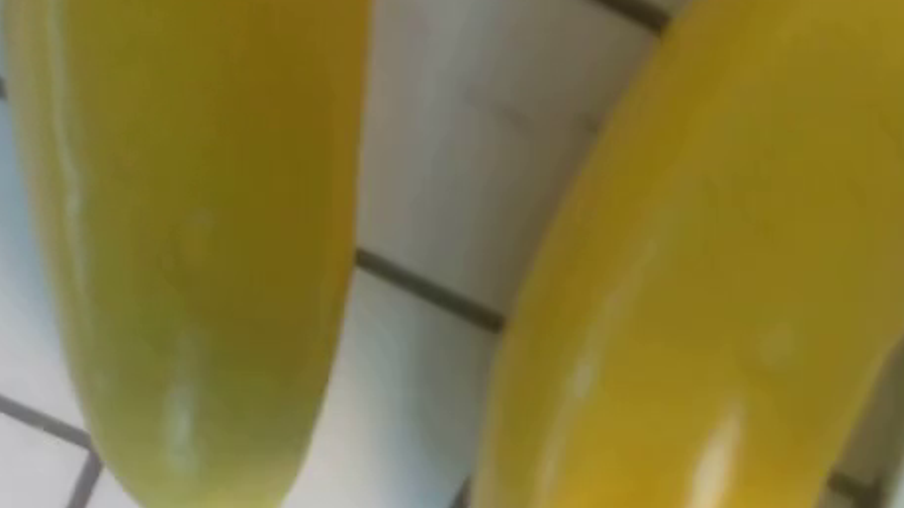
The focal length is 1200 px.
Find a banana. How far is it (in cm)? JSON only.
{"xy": [182, 28], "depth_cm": 11.1}
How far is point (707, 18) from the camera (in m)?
0.124
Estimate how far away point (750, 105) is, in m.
0.121
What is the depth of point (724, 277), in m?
0.128
